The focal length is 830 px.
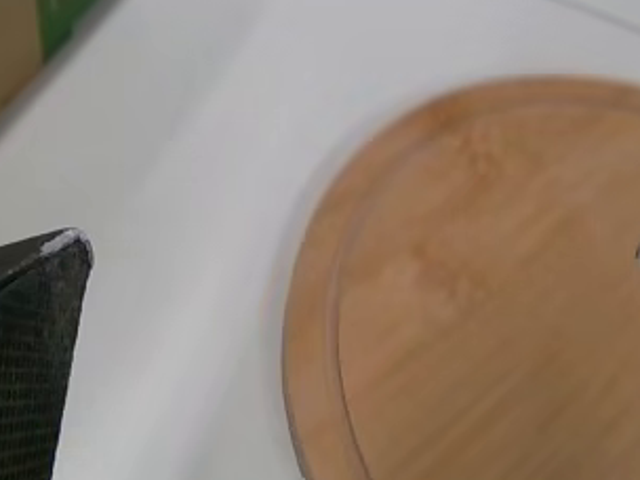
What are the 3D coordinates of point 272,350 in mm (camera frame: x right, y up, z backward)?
(-12, -28, -212)

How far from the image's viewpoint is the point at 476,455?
0.645ft

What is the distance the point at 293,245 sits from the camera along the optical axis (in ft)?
0.751

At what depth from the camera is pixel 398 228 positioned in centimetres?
22.5

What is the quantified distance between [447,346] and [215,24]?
0.423 ft

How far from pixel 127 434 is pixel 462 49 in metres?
0.164

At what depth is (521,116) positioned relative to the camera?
25.2cm

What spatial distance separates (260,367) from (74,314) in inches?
4.40

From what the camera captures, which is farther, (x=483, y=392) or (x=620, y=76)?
(x=620, y=76)

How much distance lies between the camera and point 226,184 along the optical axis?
23.5cm

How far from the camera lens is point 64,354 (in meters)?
0.095

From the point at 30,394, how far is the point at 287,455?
12.4 cm

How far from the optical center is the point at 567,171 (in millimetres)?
244

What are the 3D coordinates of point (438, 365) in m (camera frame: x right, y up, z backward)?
(0.029, -0.031, -0.207)

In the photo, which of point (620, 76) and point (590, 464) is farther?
point (620, 76)

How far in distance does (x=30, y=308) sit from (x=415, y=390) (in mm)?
134

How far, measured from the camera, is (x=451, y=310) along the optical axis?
215 mm

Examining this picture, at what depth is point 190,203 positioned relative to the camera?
0.230m

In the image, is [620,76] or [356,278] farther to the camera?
[620,76]

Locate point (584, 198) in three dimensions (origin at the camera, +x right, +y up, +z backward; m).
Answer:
(0.076, 0.012, -0.240)

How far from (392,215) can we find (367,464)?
2.66 inches
